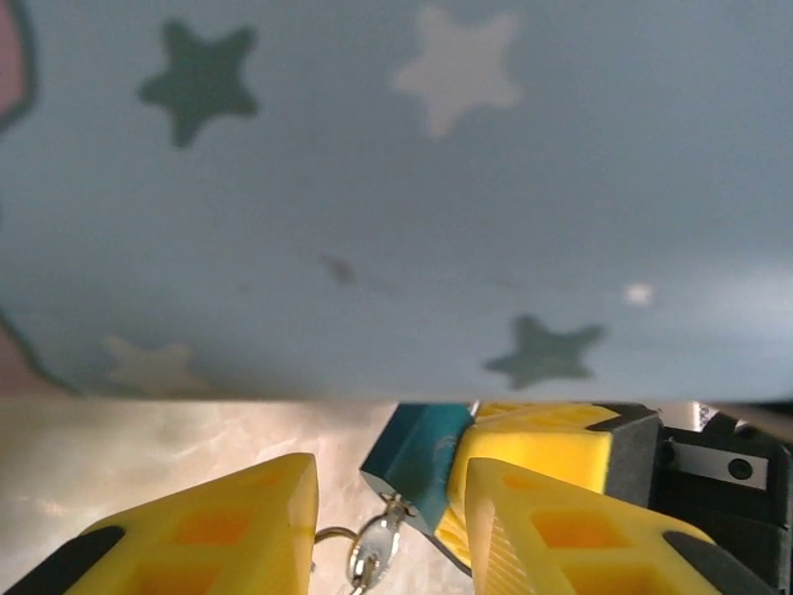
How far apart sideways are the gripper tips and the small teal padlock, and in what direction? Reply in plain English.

Best guess: 0.6 cm right.

